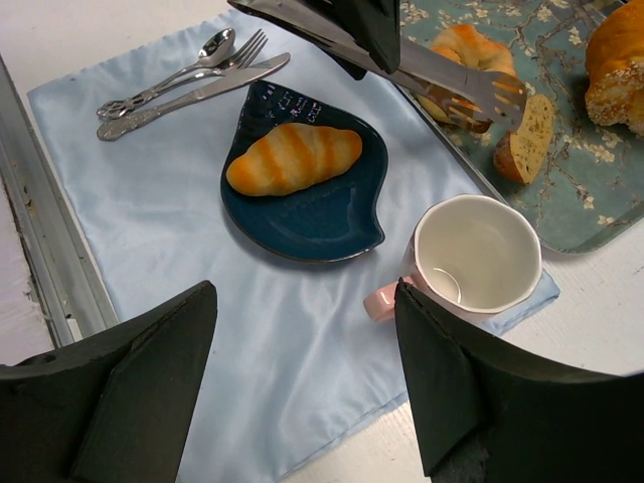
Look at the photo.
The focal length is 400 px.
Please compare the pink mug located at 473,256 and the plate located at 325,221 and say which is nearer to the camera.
pink mug
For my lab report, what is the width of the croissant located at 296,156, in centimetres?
6.3
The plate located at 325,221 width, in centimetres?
14.6
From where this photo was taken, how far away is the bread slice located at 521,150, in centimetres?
36.0
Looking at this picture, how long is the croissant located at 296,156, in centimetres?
12.8
